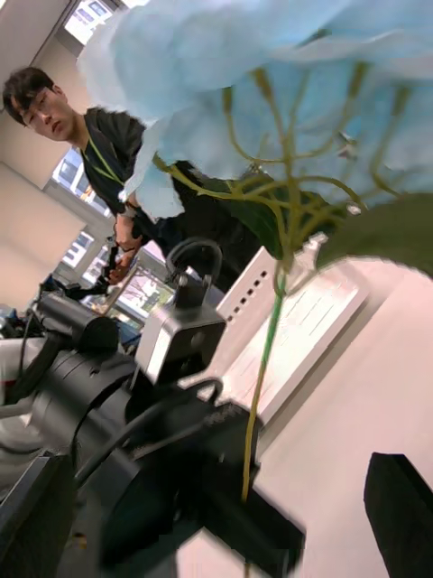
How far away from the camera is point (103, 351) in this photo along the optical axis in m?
0.281

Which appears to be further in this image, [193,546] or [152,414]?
[193,546]

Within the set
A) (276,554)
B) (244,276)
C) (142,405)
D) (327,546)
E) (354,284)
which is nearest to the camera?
(276,554)

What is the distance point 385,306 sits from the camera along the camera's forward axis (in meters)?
0.541

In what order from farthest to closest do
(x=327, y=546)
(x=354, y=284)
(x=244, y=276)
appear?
(x=244, y=276) → (x=354, y=284) → (x=327, y=546)

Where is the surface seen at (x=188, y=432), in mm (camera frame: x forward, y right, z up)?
(203, -13, -81)

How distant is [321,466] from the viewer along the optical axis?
46.8 centimetres

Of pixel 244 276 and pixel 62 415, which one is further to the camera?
pixel 244 276

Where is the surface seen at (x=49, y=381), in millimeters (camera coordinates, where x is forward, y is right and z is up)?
(257, -119, -66)

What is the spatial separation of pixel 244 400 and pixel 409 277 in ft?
1.211

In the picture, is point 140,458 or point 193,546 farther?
point 193,546

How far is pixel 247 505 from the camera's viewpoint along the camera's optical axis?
185mm

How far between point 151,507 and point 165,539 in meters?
0.028

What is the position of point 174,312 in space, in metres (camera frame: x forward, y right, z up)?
(0.188, -0.020, -0.012)

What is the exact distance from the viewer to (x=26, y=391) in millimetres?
259

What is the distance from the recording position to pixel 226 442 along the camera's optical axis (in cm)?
22.0

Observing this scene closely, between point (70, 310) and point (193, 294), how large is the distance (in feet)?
0.479

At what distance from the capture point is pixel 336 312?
616 mm

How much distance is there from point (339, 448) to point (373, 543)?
0.372 ft

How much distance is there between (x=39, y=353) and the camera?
269mm

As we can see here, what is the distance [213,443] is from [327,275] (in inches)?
20.21

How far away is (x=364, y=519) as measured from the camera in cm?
38.2

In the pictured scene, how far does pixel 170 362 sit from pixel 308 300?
56.9 cm
